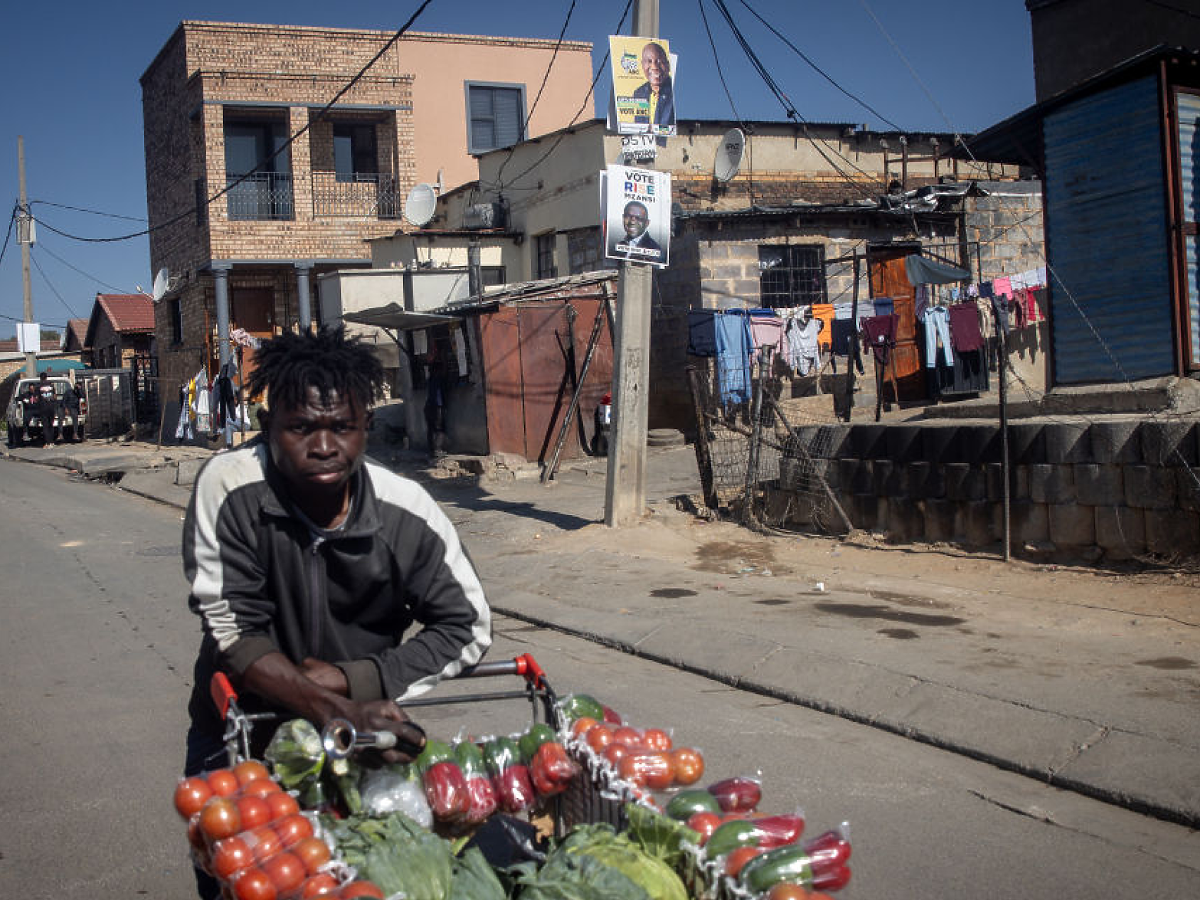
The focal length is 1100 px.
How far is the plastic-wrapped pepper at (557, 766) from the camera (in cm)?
260.4
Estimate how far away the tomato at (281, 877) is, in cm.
206.4
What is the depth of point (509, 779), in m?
2.645
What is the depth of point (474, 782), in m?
2.617
